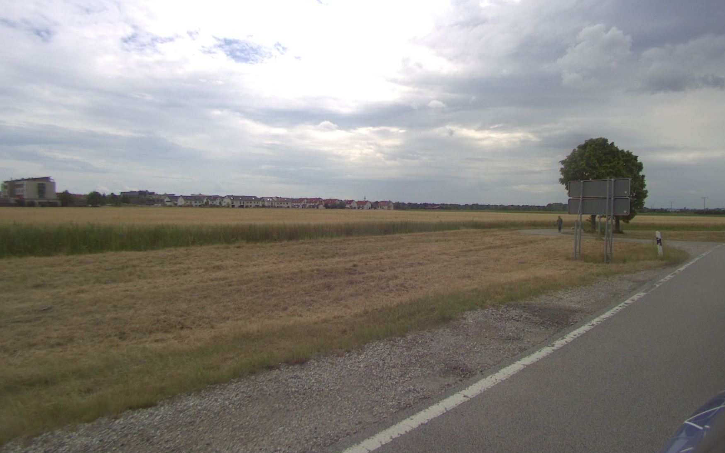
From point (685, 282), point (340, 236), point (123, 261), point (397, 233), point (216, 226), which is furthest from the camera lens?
point (397, 233)

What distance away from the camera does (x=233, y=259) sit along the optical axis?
12907mm

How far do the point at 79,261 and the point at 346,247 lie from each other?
9.48 m

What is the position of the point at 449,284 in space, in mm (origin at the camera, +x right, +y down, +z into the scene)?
(1903, 1223, 9049)

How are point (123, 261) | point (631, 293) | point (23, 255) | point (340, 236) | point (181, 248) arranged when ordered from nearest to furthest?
1. point (631, 293)
2. point (123, 261)
3. point (23, 255)
4. point (181, 248)
5. point (340, 236)

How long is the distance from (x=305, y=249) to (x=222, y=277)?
6569 millimetres

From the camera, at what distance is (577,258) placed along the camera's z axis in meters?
14.8

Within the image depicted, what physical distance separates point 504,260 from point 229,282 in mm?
9515

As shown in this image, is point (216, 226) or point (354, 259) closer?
point (354, 259)

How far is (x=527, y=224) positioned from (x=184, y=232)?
41.9 meters

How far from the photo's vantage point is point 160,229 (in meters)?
17.2

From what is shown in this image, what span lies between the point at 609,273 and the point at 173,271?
36.9 ft

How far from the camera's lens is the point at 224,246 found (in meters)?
16.8

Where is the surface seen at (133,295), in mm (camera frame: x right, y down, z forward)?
(-4212, 1212, 7637)

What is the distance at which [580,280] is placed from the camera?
30.5 feet

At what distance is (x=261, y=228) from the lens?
20.7 meters

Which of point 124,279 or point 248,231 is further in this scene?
point 248,231

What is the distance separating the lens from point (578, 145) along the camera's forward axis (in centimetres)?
3765

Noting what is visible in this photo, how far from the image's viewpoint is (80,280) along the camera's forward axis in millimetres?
9281

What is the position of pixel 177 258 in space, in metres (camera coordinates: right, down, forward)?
(-5.71, 0.96, 12.83)

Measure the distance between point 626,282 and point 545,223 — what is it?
44.5 meters

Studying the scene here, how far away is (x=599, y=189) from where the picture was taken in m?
15.1
